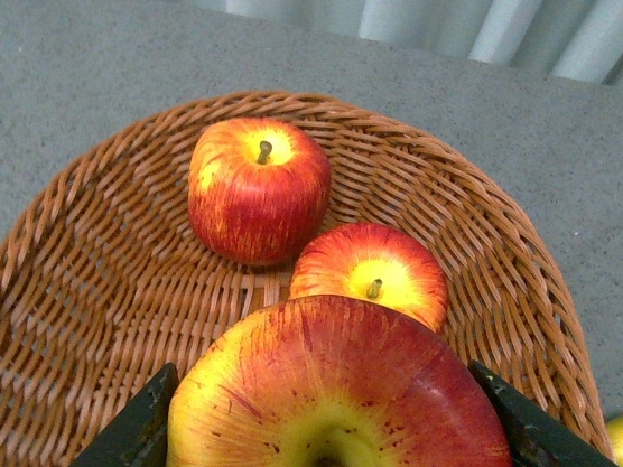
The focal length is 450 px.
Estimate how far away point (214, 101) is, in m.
0.25
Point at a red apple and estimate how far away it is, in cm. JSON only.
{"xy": [329, 370], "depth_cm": 7.6}
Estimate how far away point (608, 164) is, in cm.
35.3
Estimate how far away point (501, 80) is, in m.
0.41
